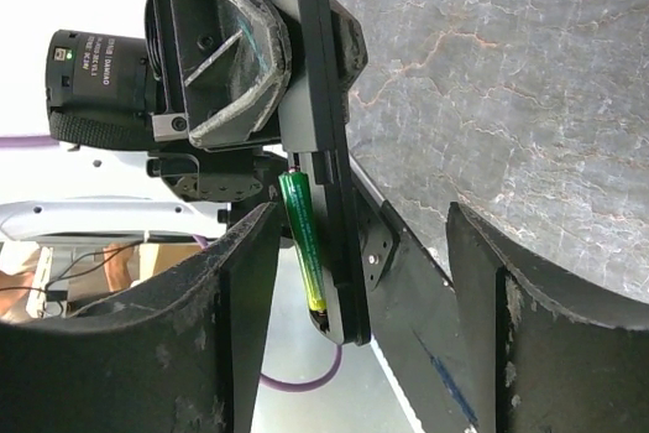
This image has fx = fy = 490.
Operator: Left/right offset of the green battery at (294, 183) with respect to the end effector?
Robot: Roughly 0.020 m left for the green battery.
